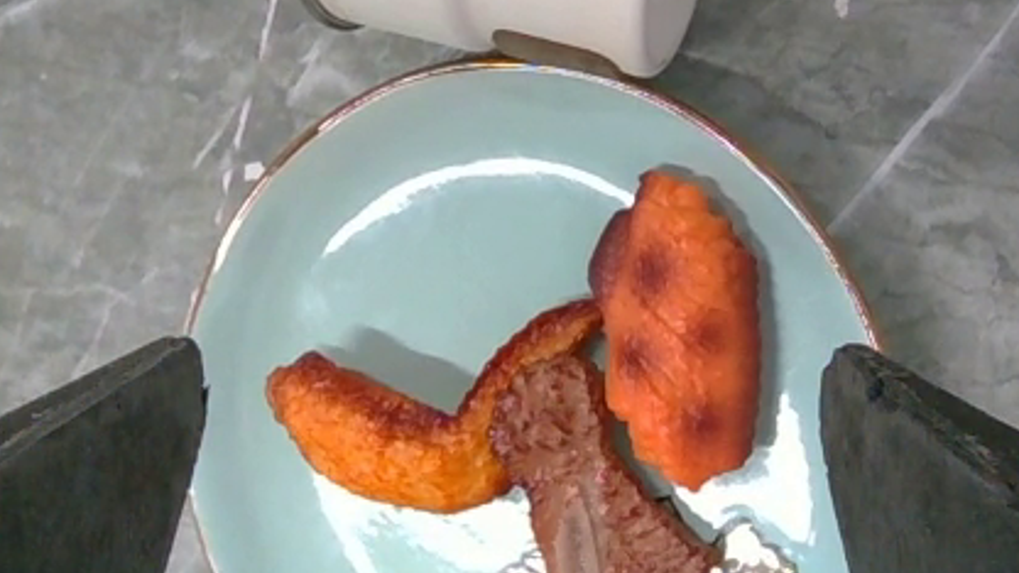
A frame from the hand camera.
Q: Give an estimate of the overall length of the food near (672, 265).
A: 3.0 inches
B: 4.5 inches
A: A
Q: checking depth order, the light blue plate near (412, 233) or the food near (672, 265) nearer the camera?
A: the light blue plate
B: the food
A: B
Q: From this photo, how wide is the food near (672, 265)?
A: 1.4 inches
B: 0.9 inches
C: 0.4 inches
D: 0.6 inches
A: A
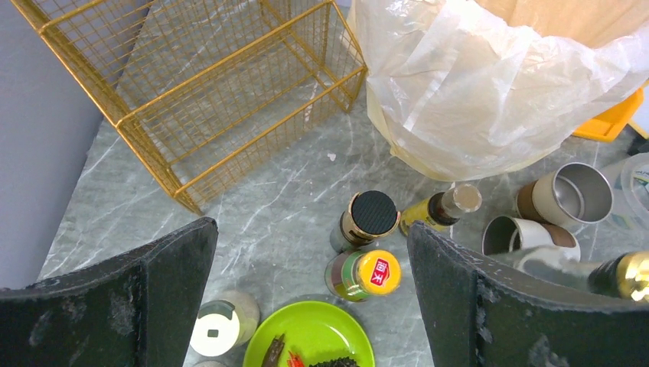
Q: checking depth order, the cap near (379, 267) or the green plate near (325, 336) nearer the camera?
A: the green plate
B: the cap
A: B
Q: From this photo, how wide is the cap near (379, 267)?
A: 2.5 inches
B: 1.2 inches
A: B
